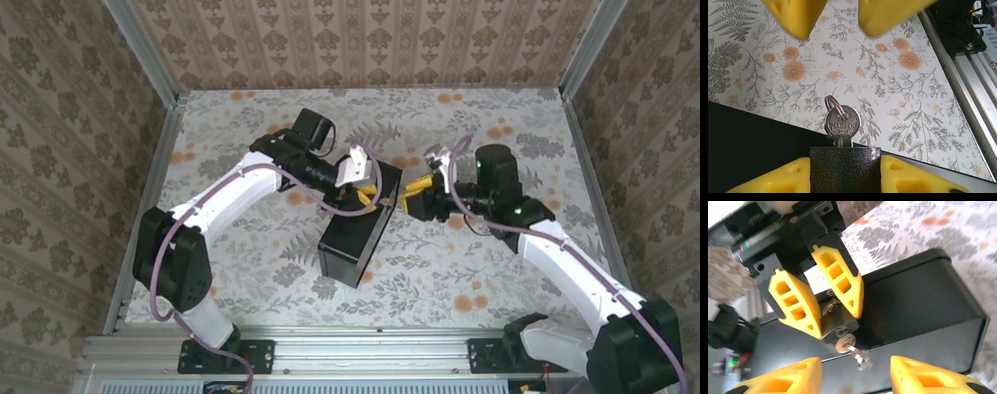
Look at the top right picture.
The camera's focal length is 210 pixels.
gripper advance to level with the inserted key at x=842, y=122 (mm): 13
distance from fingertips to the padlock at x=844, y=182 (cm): 1.0
